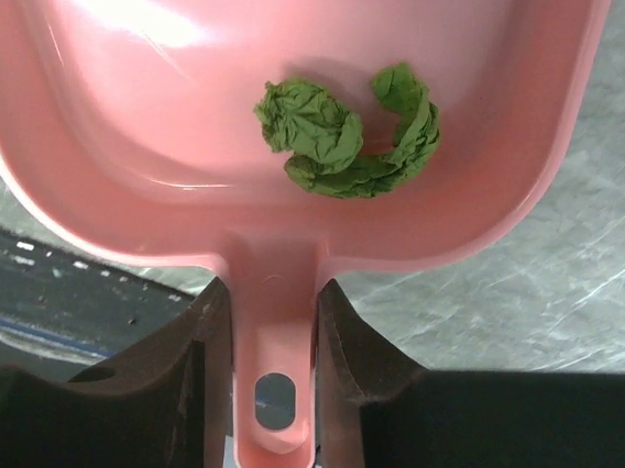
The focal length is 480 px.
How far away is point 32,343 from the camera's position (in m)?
0.232

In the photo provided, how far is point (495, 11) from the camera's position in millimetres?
122

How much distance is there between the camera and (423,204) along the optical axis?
14.0cm

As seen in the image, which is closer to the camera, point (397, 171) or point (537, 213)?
point (397, 171)

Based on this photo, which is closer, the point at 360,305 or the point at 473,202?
the point at 473,202

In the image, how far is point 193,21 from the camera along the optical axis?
125 millimetres

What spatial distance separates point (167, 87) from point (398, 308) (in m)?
0.134

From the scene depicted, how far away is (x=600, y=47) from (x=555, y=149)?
0.138 feet

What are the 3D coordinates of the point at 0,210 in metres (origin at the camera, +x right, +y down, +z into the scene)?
(-0.119, -0.009, 0.177)

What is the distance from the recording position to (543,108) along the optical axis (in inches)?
4.59

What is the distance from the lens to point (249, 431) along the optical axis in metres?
0.147

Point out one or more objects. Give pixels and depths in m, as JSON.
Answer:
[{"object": "green wad", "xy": [343, 131], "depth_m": 0.126}, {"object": "pink dustpan", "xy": [151, 108], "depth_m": 0.136}]

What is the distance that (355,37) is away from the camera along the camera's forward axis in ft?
0.417

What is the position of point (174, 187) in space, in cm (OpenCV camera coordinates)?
(-4.3, -1.4, 14.5)

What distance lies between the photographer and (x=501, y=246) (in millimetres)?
185

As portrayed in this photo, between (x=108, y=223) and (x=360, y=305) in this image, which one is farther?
(x=360, y=305)

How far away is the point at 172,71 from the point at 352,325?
86 mm

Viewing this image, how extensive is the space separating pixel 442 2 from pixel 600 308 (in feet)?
0.512
